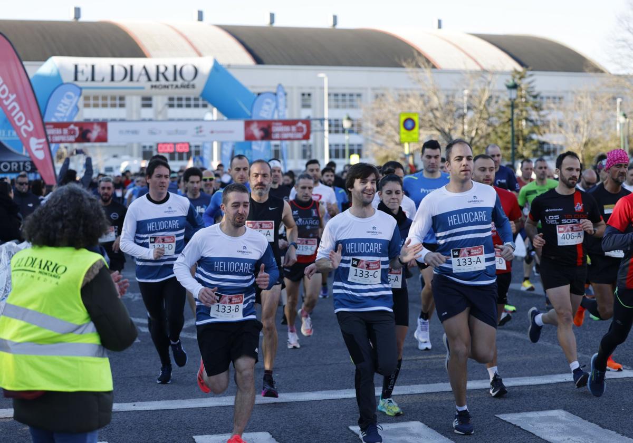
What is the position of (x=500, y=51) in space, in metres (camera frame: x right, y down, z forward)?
(15.51, -14.31, 75.38)

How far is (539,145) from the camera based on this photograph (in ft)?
201

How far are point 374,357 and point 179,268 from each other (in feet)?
4.85

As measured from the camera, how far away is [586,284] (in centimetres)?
1119

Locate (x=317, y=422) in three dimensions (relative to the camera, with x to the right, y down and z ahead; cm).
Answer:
(1, 145, 646)

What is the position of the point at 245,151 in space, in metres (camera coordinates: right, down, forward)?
(-2.34, -2.32, 29.48)

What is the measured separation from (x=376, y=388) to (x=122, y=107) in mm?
66852

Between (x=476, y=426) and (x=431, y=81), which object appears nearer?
(x=476, y=426)

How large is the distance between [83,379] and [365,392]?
2.52 meters

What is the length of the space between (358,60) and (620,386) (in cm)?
6736

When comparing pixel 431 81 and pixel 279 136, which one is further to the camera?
pixel 431 81

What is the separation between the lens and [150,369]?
28.4 feet

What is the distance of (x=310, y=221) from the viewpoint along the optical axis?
10742 millimetres

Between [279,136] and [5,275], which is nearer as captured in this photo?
[5,275]

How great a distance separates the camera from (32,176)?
2453cm

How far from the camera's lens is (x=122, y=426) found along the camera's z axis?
640 cm

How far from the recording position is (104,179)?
11055mm

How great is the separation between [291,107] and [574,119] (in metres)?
24.2

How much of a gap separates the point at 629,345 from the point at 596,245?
111 cm

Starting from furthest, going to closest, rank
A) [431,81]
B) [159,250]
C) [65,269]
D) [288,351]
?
1. [431,81]
2. [288,351]
3. [159,250]
4. [65,269]

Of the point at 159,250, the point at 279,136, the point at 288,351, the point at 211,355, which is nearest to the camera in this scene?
the point at 211,355

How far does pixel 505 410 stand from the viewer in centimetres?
668

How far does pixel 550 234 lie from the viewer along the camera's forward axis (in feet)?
25.8
